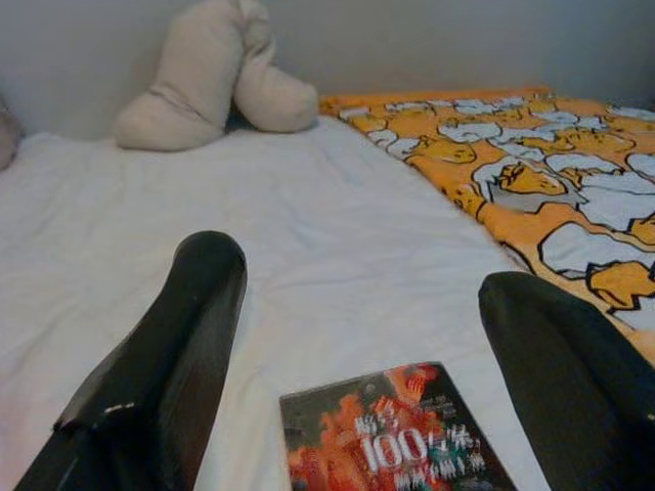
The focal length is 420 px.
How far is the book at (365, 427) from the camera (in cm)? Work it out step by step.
True size ≈ 14.2 cm
Opposite edges: (284, 427), (478, 427)
Apparent size = 478 - 284 = 194 px
Distance from the camera = focal length × true size / apparent size = 420 × 14.2 / 194 = 30.7 cm
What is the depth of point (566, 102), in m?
1.14
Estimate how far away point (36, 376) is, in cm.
36.2
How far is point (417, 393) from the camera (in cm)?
32.9
